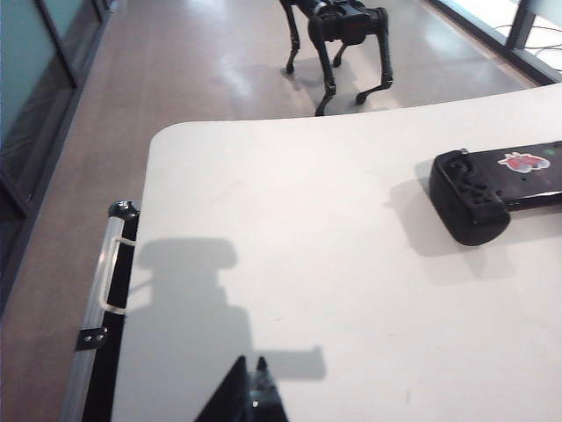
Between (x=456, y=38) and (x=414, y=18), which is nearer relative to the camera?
(x=456, y=38)

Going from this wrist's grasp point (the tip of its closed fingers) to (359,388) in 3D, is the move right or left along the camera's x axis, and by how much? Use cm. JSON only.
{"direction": "right", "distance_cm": 6.1}

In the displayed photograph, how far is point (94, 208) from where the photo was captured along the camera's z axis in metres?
1.477

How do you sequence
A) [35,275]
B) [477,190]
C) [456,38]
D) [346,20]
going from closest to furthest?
[477,190] < [35,275] < [346,20] < [456,38]

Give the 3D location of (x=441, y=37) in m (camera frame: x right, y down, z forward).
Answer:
(0.885, -1.012, 2.323)

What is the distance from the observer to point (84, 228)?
1410 mm

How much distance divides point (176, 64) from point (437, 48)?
4.812 ft

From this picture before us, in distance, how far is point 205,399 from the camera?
11.50 inches

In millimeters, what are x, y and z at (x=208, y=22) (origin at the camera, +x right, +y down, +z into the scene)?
(-532, -1260, 2664)

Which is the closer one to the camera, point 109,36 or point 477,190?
point 477,190

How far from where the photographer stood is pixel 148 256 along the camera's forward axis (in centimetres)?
39.1

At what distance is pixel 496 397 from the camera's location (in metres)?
0.284

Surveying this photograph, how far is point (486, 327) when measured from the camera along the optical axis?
323mm

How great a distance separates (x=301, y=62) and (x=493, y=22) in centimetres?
110.1

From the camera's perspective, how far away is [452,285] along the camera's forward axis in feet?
1.154

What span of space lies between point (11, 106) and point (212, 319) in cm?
148.2

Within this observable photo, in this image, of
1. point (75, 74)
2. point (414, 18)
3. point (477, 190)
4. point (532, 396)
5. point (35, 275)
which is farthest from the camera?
point (414, 18)

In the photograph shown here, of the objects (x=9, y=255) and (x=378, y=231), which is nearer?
(x=378, y=231)

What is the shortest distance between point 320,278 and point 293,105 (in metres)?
1.635

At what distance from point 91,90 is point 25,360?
150.5 centimetres

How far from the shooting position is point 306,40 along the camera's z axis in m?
2.405

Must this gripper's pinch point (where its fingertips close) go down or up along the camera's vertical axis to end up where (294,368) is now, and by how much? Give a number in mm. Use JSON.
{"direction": "down", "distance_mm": 82}

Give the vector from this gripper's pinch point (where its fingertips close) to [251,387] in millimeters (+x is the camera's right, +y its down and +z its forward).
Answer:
(1, 1, -7)

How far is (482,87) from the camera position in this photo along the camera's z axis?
190.7cm

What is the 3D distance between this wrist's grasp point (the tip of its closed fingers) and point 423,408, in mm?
236

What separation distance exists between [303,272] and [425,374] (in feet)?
0.429

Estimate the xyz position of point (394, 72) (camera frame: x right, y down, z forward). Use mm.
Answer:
(546, -717, 2058)
